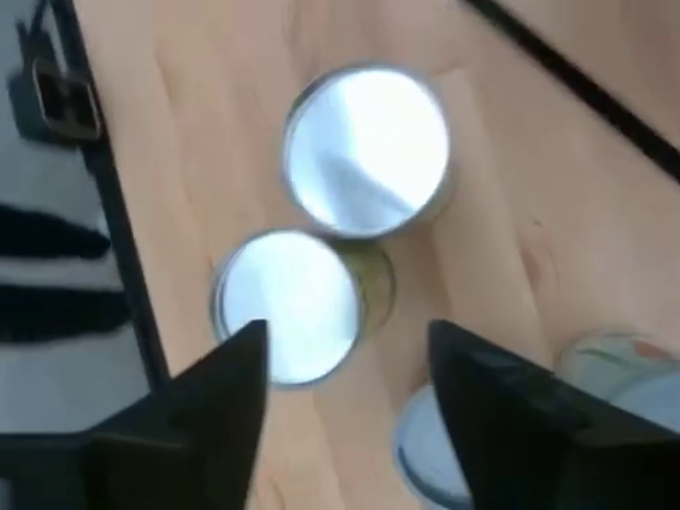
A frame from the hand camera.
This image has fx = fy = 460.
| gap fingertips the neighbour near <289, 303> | 79mm |
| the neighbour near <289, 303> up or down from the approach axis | down |
